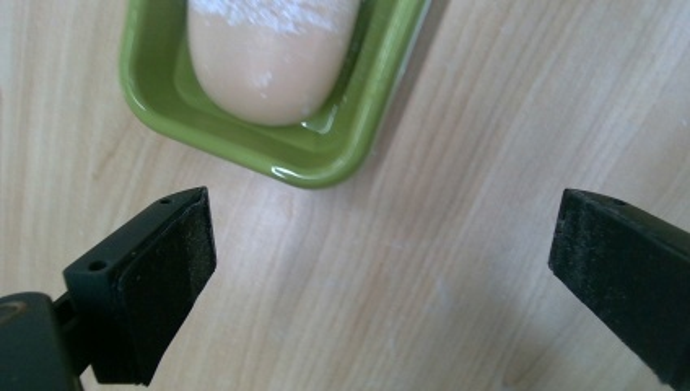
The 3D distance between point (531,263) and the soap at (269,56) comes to 0.136 m.
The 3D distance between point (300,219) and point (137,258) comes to 0.102 m.
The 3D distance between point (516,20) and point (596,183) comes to 0.072 m.
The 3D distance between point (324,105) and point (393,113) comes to 0.033 m.
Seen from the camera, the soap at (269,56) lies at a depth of 0.113 m.
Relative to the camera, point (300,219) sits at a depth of 0.164 m.
